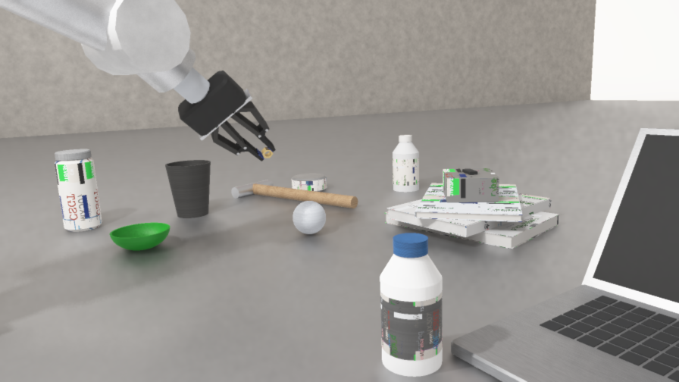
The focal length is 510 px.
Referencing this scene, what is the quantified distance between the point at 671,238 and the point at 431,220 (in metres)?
0.34

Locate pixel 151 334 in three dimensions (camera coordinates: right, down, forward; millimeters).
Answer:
(-196, 150, 532)

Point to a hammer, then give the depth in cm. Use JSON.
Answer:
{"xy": [294, 194], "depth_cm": 112.5}

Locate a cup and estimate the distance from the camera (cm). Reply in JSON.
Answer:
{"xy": [190, 187], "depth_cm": 99.9}

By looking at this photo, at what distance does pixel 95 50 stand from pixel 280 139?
1.87m

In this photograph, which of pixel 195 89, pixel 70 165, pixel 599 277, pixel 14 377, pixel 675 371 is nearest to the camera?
pixel 675 371

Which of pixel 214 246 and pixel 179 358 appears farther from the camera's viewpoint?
pixel 214 246

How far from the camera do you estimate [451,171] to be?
2.957ft

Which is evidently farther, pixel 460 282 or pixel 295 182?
pixel 295 182

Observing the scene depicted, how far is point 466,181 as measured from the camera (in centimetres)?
83.9

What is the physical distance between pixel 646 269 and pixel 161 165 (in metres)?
1.56

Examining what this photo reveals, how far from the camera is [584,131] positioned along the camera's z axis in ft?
7.67

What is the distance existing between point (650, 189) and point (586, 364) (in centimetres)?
25.6

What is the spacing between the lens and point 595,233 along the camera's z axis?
0.82 metres

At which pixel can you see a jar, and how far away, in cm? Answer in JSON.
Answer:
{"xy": [77, 189], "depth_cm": 92.9}

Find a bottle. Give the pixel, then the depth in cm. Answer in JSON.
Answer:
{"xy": [405, 165], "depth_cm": 117.1}

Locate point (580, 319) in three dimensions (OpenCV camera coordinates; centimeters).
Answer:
(23.7, 12.6, 50.2)

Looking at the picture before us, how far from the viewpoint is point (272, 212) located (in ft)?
3.40

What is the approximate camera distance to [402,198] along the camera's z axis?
1121mm

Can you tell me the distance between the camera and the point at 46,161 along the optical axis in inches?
79.98

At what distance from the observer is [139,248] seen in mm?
810
